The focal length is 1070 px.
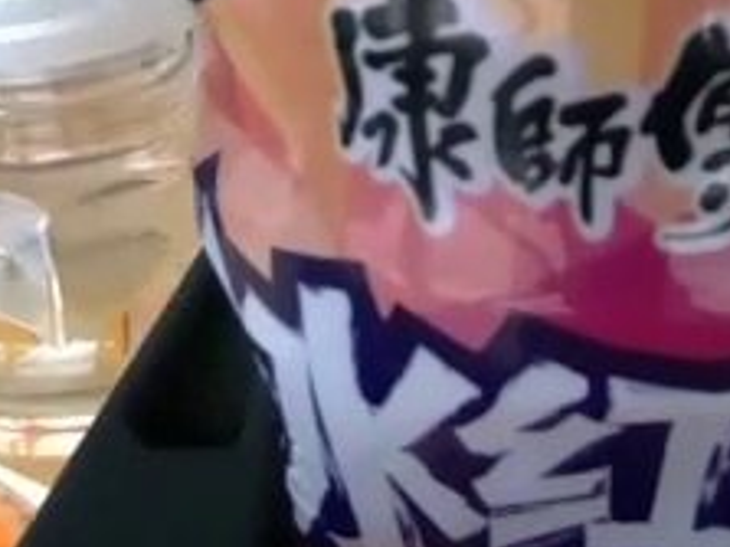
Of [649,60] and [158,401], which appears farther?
[158,401]

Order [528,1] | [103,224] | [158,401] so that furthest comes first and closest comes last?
1. [103,224]
2. [158,401]
3. [528,1]

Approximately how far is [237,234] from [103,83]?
0.091 m

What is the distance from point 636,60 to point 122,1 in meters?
0.110

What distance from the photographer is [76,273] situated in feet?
0.518

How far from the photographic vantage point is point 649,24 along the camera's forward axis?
0.051 metres

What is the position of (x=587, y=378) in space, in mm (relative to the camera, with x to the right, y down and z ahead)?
(13, 6, 63)

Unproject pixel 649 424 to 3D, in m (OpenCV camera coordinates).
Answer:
(0.017, 0.009, 0.064)

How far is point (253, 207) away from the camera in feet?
0.216

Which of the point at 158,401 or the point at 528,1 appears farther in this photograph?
the point at 158,401

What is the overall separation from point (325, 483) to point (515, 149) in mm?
31

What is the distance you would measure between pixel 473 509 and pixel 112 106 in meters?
0.101

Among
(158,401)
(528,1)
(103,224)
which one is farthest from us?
(103,224)

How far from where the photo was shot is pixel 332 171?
6.1cm

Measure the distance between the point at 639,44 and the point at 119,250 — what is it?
0.386 feet

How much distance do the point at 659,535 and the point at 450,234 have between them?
27 millimetres

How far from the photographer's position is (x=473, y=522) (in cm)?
7.2

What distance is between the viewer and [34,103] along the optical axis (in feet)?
0.498

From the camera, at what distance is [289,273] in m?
0.066

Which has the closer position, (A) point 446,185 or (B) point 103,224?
(A) point 446,185

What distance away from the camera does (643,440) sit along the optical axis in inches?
2.57

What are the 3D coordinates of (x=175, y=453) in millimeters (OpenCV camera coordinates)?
(-14, 13, 85)

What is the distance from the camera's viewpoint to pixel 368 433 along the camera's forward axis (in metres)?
0.070
